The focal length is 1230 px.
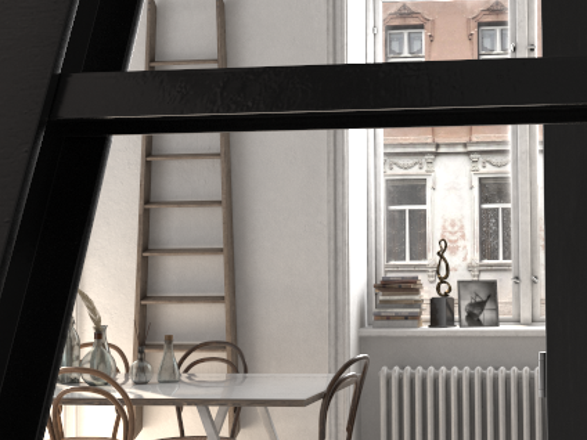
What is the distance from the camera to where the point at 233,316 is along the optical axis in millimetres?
6598

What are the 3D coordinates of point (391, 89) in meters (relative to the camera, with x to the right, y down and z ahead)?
(0.05, -0.06, 0.58)

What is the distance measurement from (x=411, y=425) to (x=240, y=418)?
0.92 meters

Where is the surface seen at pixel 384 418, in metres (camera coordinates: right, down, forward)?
(0.48, 1.05, 6.52)

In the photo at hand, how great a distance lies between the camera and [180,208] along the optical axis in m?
6.76

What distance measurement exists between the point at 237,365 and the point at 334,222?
36.5 inches

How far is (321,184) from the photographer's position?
6.56 meters

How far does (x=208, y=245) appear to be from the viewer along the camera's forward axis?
671cm

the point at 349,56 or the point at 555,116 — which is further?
the point at 349,56

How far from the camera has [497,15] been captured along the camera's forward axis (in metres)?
6.86

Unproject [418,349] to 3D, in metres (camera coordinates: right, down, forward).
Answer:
(0.68, 0.71, 6.67)

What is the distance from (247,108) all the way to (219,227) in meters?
6.12

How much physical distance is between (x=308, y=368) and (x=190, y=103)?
19.7ft

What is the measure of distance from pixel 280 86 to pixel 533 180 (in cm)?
631

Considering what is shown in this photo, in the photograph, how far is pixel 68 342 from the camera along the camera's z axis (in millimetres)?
5671

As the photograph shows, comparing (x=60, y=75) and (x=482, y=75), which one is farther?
(x=60, y=75)

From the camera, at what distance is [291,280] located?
21.6 ft

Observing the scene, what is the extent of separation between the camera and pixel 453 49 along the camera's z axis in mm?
6916

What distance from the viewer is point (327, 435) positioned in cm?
651

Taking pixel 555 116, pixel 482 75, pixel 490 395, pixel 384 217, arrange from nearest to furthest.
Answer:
pixel 482 75
pixel 555 116
pixel 490 395
pixel 384 217

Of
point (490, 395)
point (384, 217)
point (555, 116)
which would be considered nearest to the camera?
point (555, 116)

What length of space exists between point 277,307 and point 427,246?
0.95 meters

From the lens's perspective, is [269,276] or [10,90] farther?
[269,276]
